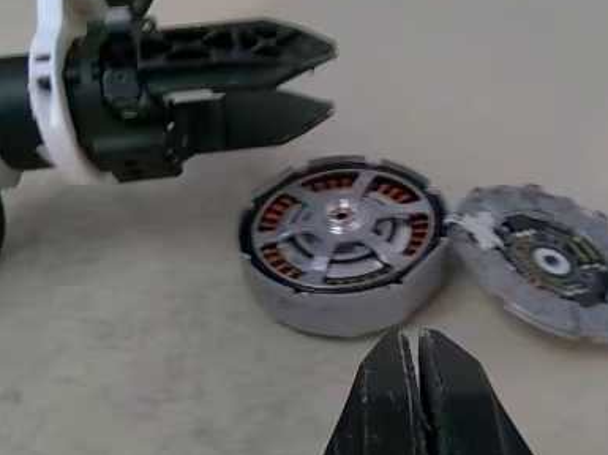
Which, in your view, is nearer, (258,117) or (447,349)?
(447,349)

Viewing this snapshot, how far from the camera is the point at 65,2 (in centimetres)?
24.8

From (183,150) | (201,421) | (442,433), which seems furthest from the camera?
(183,150)

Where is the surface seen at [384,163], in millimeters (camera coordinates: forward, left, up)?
(282, -37, 29)

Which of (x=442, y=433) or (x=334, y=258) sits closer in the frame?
(x=442, y=433)

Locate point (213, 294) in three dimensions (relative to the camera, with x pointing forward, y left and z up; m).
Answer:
(0.267, 0.038, -0.029)

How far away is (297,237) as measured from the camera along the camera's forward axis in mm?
254

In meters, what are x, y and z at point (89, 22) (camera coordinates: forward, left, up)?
(0.256, 0.084, 0.081)

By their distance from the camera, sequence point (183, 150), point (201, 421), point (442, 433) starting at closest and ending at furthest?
1. point (442, 433)
2. point (201, 421)
3. point (183, 150)

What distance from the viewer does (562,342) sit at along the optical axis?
0.224 meters

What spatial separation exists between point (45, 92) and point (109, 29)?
0.034 metres

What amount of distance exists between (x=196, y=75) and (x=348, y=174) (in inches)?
3.21

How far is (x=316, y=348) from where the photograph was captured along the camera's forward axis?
0.780ft

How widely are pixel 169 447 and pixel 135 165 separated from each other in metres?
0.113

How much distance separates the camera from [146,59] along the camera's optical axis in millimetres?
234

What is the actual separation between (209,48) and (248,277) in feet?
0.290

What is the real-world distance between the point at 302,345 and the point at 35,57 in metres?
0.145

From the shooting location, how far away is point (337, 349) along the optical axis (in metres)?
0.236

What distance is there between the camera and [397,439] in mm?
70

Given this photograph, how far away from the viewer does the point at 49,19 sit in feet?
0.794

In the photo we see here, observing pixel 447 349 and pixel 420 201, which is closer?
pixel 447 349

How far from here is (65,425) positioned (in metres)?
0.223

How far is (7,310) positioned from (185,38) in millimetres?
139
